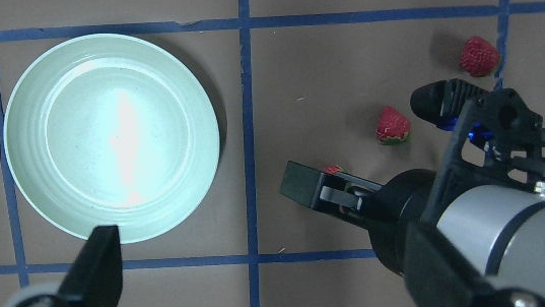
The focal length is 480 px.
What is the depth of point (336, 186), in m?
0.328
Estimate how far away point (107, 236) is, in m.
0.133
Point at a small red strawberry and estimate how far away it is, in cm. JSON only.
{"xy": [480, 58], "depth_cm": 41.9}
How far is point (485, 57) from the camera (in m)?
0.417
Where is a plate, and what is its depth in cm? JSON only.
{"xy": [113, 139], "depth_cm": 45.8}
